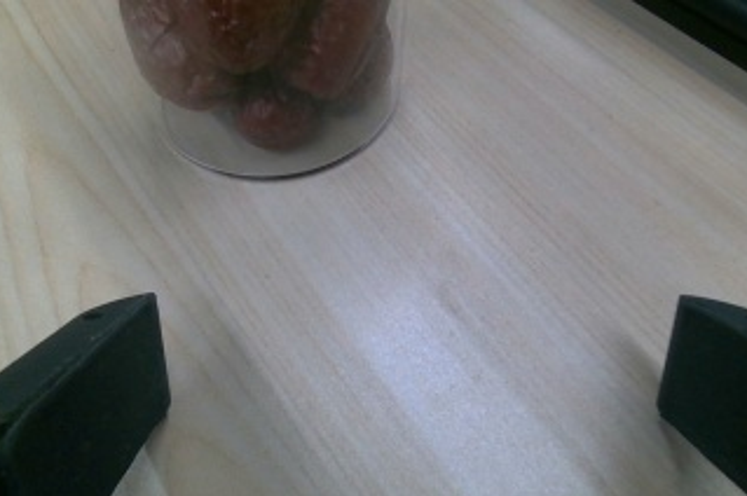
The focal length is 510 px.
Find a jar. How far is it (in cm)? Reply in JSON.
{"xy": [270, 73], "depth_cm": 10.0}
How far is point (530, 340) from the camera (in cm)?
10.2
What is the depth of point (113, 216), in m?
0.115
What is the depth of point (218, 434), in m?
0.094
